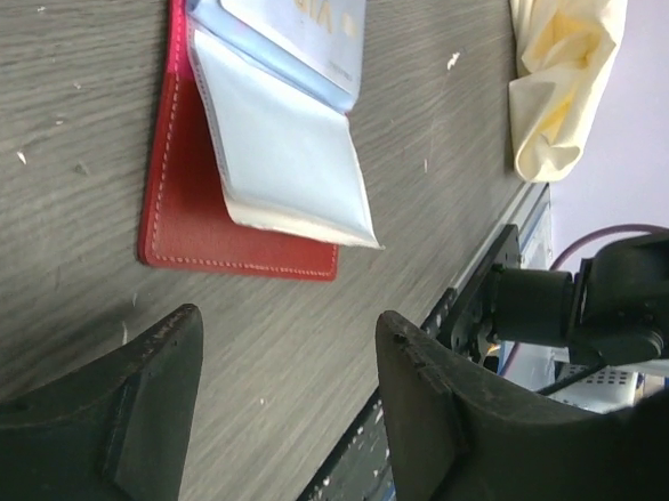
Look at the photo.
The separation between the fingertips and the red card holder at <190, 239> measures 4.0 centimeters.
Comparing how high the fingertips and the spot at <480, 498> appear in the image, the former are higher.
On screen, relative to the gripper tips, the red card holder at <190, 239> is higher.
